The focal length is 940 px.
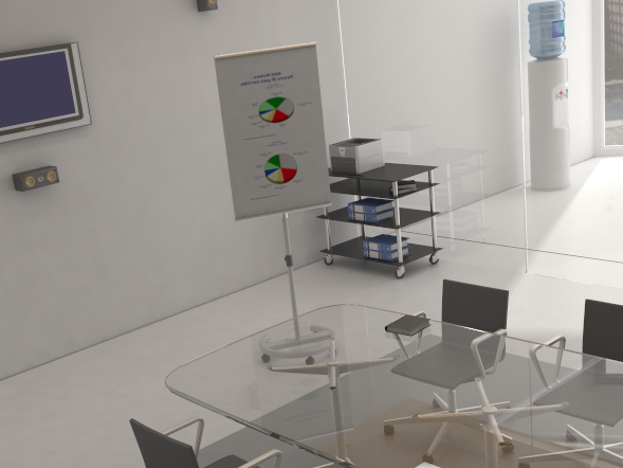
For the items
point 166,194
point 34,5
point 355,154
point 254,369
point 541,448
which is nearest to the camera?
point 541,448

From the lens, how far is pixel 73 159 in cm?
686

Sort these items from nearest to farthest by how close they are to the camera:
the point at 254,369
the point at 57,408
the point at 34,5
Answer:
1. the point at 254,369
2. the point at 57,408
3. the point at 34,5

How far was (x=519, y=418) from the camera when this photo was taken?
3.72 metres

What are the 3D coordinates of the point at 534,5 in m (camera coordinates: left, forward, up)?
(-1.64, 7.13, 1.67)

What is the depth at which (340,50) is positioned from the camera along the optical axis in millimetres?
8636

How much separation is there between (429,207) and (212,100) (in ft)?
7.00

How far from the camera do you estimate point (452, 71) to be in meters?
7.81

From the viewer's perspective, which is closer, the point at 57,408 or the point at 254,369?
the point at 254,369

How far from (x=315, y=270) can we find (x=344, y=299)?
0.90m

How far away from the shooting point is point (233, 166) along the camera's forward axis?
6069 millimetres

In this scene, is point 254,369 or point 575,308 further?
point 575,308

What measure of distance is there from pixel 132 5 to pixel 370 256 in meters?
2.86

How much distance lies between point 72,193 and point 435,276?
3.06m

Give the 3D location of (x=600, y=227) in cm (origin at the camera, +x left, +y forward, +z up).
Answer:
(-216, 718, 5)

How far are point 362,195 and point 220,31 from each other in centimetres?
178

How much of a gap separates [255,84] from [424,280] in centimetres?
263

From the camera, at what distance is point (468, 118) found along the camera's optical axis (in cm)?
781

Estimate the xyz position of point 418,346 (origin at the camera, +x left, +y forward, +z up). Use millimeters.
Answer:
(-516, 4551, -547)

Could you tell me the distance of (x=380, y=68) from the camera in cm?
836

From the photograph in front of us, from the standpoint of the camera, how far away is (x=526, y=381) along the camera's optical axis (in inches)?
159

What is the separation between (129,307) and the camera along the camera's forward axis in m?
7.34

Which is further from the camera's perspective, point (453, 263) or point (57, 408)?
point (453, 263)
